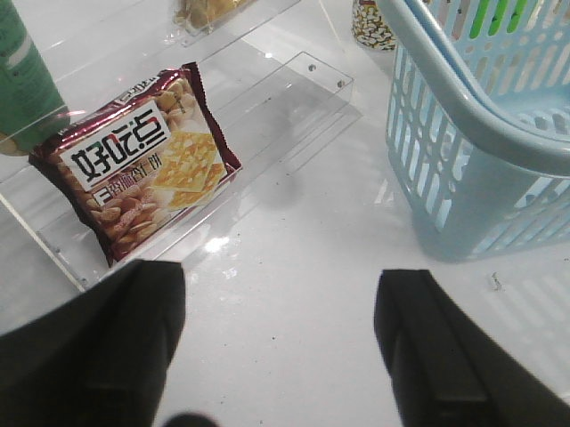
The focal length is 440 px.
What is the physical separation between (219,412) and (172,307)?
0.255 metres

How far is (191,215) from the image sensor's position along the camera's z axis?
1.354 feet

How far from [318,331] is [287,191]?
144 millimetres

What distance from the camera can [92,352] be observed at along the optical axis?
0.259 feet

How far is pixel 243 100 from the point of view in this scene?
0.518 metres

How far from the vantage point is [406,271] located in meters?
0.114

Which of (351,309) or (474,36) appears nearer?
(351,309)

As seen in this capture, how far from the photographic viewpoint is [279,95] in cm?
52.4

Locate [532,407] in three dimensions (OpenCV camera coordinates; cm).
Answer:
(3.7, 3.2, 6.6)

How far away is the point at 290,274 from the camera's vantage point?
384 mm

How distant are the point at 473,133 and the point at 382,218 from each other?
183 millimetres

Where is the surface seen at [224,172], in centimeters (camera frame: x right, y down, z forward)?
(-5.9, -2.1, 42.0)

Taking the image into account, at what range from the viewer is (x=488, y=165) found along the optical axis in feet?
0.906

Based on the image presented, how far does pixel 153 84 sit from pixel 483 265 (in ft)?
1.048

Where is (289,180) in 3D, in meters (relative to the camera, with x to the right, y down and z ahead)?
(0.003, -0.014, 0.448)

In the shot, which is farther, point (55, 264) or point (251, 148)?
point (251, 148)

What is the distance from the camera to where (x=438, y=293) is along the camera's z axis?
0.327 feet

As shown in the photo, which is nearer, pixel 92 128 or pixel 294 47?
pixel 92 128

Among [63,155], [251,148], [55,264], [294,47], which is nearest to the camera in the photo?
[63,155]

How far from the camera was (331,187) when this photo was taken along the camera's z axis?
0.442 metres

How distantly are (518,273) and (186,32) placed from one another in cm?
37.5

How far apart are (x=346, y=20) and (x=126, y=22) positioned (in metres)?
0.307

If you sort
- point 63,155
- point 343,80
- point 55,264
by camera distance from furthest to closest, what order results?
point 343,80 → point 55,264 → point 63,155
